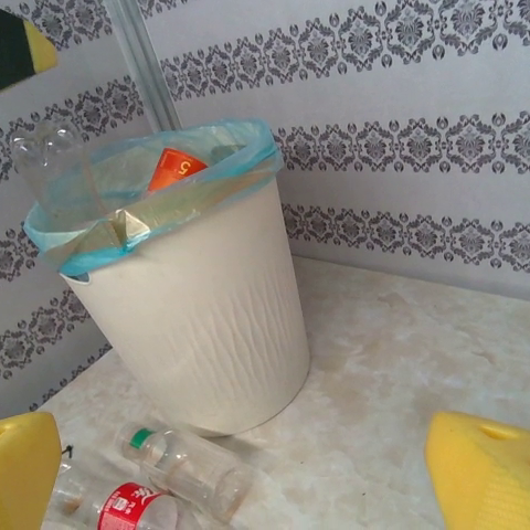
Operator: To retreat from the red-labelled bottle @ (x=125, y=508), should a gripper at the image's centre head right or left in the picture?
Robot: Right.
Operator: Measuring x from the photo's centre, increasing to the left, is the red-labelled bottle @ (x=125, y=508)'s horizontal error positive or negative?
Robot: Positive.
